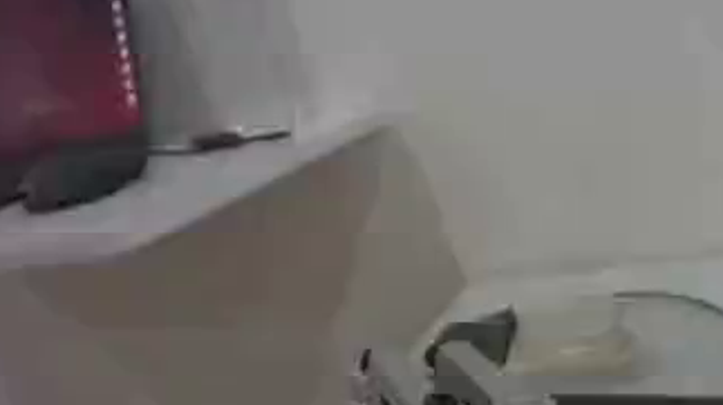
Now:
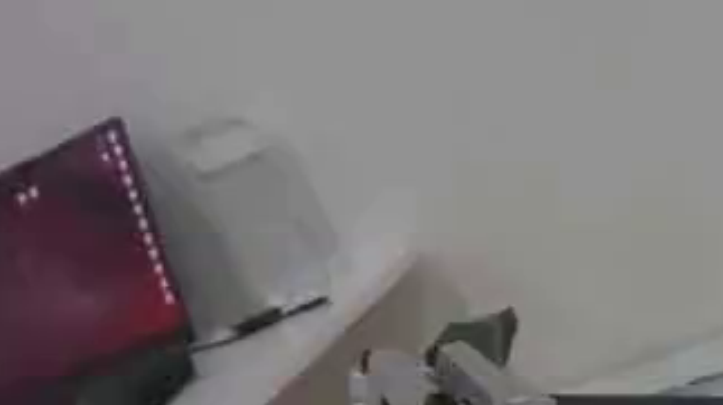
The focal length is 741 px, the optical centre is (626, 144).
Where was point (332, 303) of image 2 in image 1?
[292, 139]
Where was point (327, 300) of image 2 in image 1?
[288, 136]
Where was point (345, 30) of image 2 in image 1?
out of view
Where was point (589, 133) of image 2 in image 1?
[576, 38]
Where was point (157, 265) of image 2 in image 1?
[126, 64]
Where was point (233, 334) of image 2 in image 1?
[190, 147]
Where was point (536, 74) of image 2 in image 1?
out of view
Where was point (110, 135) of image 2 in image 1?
out of view
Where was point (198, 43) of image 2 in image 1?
out of view
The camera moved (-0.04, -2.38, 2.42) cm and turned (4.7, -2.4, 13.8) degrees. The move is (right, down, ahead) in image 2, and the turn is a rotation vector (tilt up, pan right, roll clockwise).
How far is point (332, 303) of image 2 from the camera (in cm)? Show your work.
Match in image 1: (292, 139)
Lens distortion: small
With the camera's turn undone = (292, 139) rotated by (-4.7, 2.4, -13.8) degrees = (342, 274)
Shift in y = 274 - 303 = -29 px
Pixels from centre = 274 - 144 = 130 px
Depth = (focal length × move down - pixels from centre × move ahead) / shift = (741 × (-2.38) - 130 × 2.42) / (-29) = (-1763.58 - 314.6) / (-29) = -2078.18 / (-29) = 71.7 cm
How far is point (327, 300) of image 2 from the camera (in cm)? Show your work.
Match in image 1: (288, 136)
Lens distortion: small
With the camera's turn undone = (288, 136) rotated by (-4.7, 2.4, -13.8) degrees = (337, 272)
Shift in y = 272 - 300 = -28 px
Pixels from centre = 272 - 144 = 128 px
Depth = (focal length × move down - pixels from centre × move ahead) / shift = (741 × (-2.38) - 128 × 2.42) / (-28) = (-1763.58 - 309.76) / (-28) = -2073.34 / (-28) = 74.0 cm
